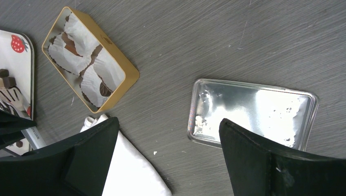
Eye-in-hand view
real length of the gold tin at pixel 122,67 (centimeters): 20.5
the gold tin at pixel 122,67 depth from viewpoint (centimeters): 31.9
